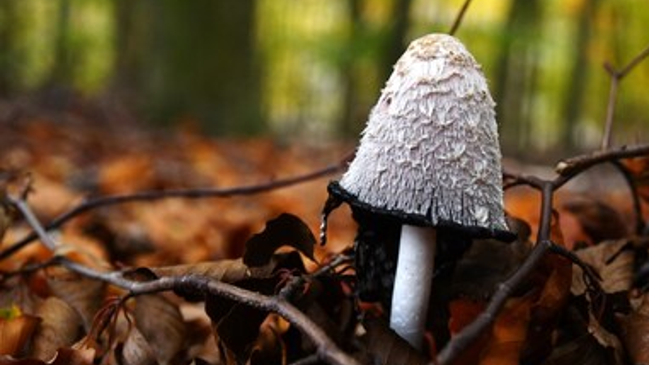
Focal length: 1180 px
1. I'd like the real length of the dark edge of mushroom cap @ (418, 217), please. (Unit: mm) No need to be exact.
73 mm end to end.
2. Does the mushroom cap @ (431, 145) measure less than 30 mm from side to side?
No
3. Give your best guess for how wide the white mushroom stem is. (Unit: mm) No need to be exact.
14 mm wide.
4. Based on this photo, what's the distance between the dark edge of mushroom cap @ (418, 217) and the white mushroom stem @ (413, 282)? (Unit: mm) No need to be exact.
Roughly 43 mm.
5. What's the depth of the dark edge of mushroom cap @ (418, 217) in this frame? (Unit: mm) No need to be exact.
The dark edge of mushroom cap @ (418, 217) sits about 439 mm away.
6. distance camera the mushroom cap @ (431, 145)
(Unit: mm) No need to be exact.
Maybe 443 mm.
